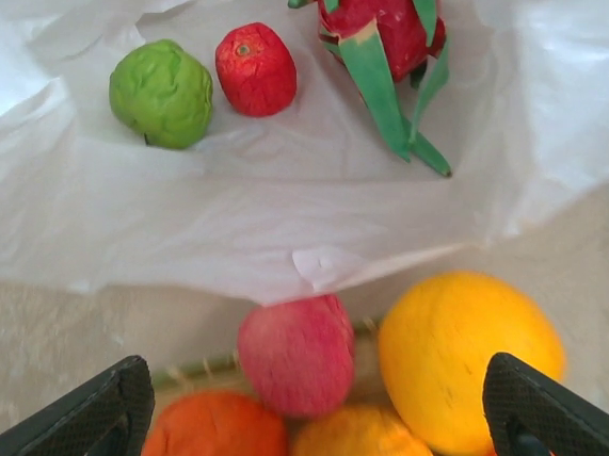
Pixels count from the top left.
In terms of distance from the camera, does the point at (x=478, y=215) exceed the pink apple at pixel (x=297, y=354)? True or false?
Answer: true
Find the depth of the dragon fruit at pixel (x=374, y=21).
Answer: I'd say 26.8 cm.
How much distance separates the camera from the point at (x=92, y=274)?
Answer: I'd say 28.4 cm.
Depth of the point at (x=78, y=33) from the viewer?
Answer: Approximately 40.3 cm.
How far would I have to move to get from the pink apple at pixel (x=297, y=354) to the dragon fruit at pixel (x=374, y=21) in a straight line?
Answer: About 21.4 cm, straight-line.
